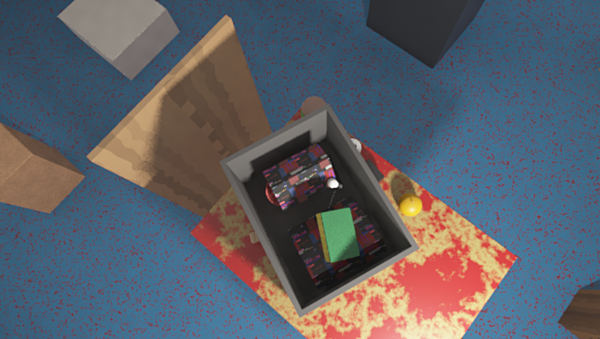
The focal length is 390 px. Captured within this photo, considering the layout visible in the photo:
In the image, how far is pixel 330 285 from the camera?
1.056 m

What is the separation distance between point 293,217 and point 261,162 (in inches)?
7.33

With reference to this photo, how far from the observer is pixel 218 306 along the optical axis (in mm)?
1948

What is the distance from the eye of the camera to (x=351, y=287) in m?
0.845

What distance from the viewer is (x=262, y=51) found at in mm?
2316

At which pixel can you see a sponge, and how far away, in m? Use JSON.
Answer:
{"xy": [337, 234], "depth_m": 0.902}

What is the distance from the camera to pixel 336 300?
1.048 m

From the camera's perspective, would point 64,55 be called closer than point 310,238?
No

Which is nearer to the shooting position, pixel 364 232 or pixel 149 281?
pixel 364 232

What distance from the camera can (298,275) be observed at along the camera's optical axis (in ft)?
3.505

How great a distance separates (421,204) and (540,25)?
184.4 centimetres

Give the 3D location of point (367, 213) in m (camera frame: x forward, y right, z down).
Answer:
(1.101, 0.189, 0.124)

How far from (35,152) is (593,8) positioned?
307.4cm

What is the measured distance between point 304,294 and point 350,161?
379 mm

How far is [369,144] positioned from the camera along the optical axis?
2.125m

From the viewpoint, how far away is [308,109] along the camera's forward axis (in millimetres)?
1043

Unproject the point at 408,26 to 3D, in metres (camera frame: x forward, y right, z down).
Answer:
(2.061, 0.569, -0.751)

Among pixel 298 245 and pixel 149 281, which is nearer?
pixel 298 245

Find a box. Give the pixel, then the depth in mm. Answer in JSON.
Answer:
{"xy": [314, 249], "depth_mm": 982}
